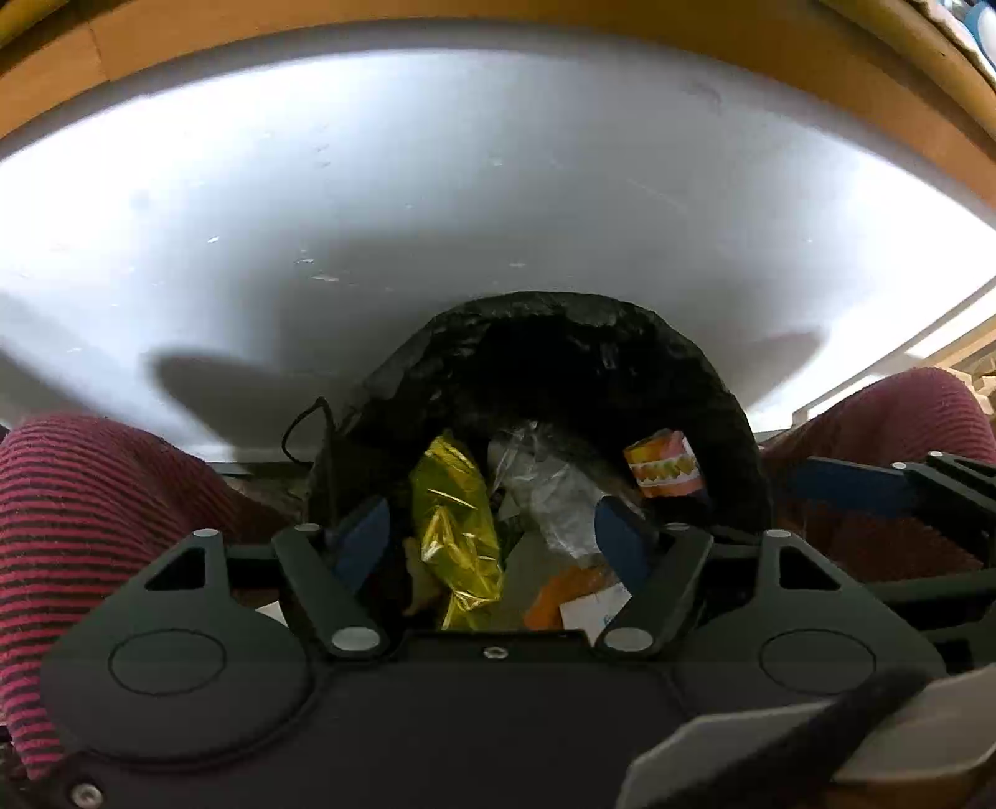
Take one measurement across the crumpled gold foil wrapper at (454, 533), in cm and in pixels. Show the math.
Real span: about 5.1 cm
Opposite edges: (417, 542), (493, 524)
Span in the image = sqrt((493 - 417)^2 + (542 - 524)^2) = 78 px
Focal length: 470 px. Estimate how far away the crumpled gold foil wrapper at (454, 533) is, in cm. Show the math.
Distance = focal length * real span / span in the image = 470 * 5.1 / 78 = 30.7 cm
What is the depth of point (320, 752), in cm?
3.7
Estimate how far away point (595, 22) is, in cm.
11.3
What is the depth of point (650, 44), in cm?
13.8
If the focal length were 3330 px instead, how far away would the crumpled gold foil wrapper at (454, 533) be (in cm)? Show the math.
Distance = focal length * real span / span in the image = 3330 * 5.1 / 78 = 217.7 cm
